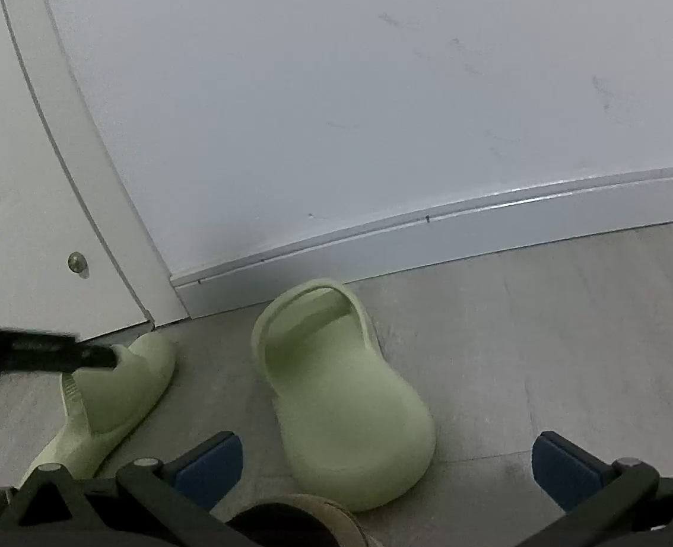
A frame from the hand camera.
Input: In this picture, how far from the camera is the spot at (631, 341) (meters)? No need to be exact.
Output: 0.27
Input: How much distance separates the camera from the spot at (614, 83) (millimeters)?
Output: 318
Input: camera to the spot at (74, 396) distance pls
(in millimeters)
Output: 391
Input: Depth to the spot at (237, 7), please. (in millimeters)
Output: 344
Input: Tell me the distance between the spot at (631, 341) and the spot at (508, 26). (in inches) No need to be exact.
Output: 11
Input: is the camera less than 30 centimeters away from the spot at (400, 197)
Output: no
